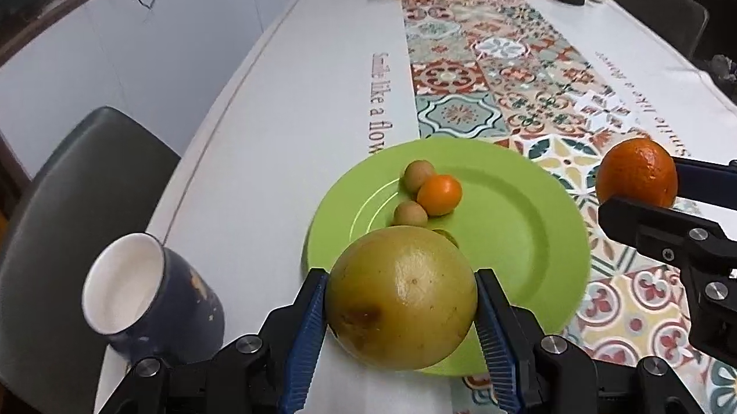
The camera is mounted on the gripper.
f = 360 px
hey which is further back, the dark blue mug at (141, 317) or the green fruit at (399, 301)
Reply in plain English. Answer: When the dark blue mug at (141, 317) and the green fruit at (399, 301) are compared by camera distance, the farther is the dark blue mug.
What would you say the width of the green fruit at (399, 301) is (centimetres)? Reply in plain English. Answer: A grasp on the green fruit at (399, 301) requires a jaw opening of about 4.4 centimeters.
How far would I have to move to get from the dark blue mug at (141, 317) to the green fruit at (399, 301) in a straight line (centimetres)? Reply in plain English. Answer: The green fruit at (399, 301) lies at a distance from the dark blue mug at (141, 317) of about 17.0 centimeters.
